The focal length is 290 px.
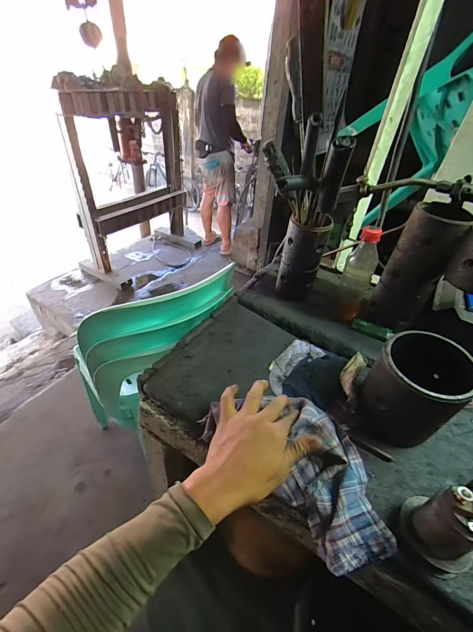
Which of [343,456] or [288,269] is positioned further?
[288,269]

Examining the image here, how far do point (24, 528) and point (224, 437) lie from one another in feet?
3.75

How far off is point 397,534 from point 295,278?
44.3 centimetres

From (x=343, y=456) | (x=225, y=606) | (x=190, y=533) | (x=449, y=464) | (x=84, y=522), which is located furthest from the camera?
(x=84, y=522)

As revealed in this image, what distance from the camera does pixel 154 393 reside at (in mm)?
449

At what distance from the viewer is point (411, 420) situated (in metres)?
0.39

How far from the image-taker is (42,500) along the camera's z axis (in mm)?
1039

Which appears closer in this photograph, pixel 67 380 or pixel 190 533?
pixel 190 533

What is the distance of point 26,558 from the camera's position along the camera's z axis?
0.90 metres

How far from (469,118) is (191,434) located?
2.728 feet

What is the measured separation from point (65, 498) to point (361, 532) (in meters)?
1.16

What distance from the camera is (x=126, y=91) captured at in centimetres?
225.9

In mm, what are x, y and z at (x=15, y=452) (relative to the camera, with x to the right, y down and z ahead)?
(-913, 565, 1151)

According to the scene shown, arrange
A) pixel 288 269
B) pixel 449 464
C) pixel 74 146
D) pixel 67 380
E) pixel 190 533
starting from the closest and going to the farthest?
1. pixel 190 533
2. pixel 449 464
3. pixel 288 269
4. pixel 67 380
5. pixel 74 146

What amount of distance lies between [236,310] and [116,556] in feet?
1.45

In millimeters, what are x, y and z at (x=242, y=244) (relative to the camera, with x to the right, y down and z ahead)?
(50, -618, 2600)

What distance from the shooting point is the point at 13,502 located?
1.03 meters

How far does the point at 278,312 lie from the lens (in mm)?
641

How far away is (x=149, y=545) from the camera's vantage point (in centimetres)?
26.2

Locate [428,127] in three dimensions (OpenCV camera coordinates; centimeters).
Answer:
(88.2, -85.3, 139.1)

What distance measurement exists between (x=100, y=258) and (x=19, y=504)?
204.8 centimetres

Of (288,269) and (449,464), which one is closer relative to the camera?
(449,464)

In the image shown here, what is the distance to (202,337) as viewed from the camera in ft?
1.80
